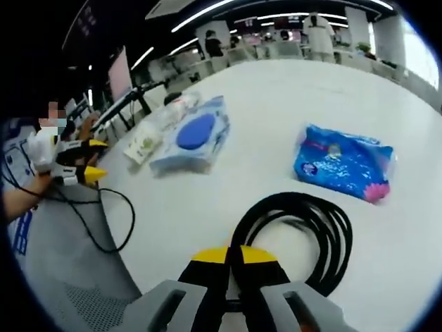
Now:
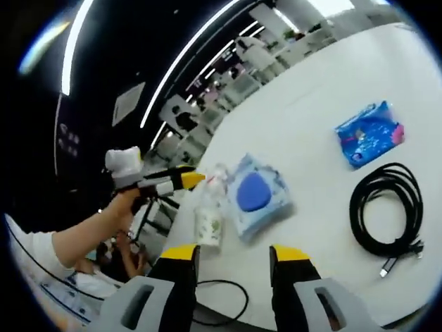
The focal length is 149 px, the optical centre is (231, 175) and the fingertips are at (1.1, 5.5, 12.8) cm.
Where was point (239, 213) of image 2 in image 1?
[171, 143]
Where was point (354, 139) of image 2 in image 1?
[322, 150]
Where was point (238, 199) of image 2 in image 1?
[181, 130]
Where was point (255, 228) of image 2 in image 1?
[164, 164]
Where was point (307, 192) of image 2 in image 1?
[232, 163]
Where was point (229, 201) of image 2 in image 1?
[175, 128]
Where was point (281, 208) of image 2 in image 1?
[195, 160]
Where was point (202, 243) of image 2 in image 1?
[125, 152]
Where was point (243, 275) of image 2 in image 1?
[138, 202]
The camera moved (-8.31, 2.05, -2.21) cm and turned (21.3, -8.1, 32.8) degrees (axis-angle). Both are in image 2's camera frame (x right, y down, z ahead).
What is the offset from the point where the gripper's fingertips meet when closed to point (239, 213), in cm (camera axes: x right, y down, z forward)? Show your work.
Same point in image 1: (171, 143)
Lens distortion: too large to triangulate
Depth ≈ 30.6 cm
Right of the camera ≈ 1.7 cm
Down from the camera ≈ 8.0 cm
Offset = (right, down, depth) − fingertips = (1.7, 8.0, 30.6) − (1.1, 5.5, 12.8) = (0.6, 2.5, 17.8) cm
If I closed now, would that point be between the fingertips? no
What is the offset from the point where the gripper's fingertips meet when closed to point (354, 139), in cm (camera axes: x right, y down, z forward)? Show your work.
Same point in image 1: (322, 150)
Lens distortion: too large to triangulate
Depth ≈ 17.4 cm
Right of the camera ≈ 19.7 cm
Down from the camera ≈ -5.8 cm
Offset = (right, down, depth) − fingertips = (19.7, -5.8, 17.4) − (1.1, 5.5, 12.8) = (18.6, -11.3, 4.6) cm
If I closed now, would that point be between the fingertips? no
